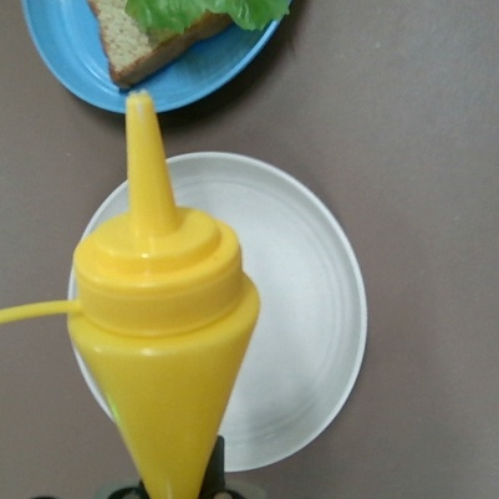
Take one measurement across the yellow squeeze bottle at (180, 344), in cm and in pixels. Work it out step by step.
True size: about 4.1 cm
Opposite edges: (69, 318), (242, 359)
Apparent size = sqrt((242 - 69)^2 + (359 - 318)^2) = 178 px
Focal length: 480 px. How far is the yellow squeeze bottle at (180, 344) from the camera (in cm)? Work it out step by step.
Depth = focal length * true size / apparent size = 480 * 4.1 / 178 = 11.1 cm
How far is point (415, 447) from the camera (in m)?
0.282
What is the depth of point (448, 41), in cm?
26.3
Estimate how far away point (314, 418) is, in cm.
28.5
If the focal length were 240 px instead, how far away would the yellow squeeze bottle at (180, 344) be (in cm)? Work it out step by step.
Depth = focal length * true size / apparent size = 240 * 4.1 / 178 = 5.5 cm
